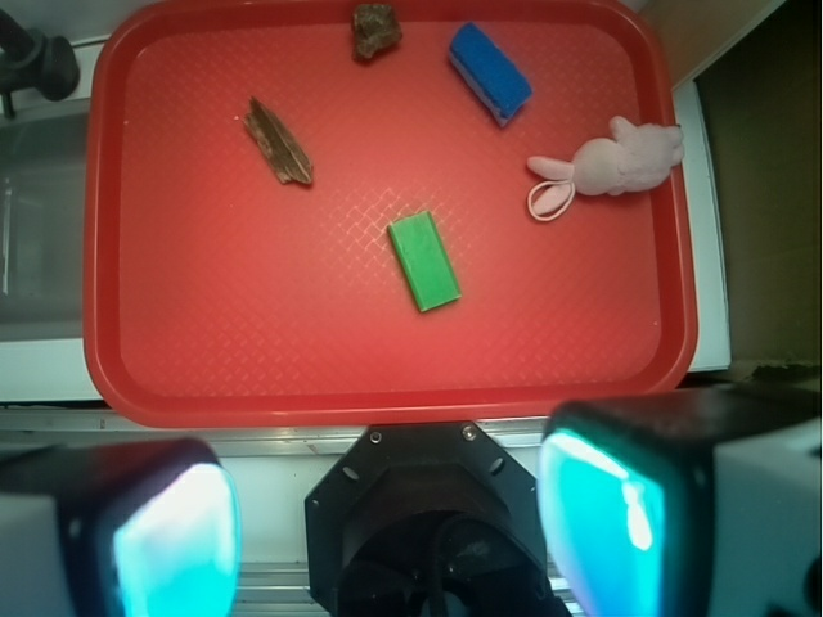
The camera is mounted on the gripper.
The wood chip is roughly 23 mm across.
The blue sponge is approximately 32 mm in width.
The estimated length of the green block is 59 mm.
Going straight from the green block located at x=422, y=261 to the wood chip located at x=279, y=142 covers 123 mm.
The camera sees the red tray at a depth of 273 mm.
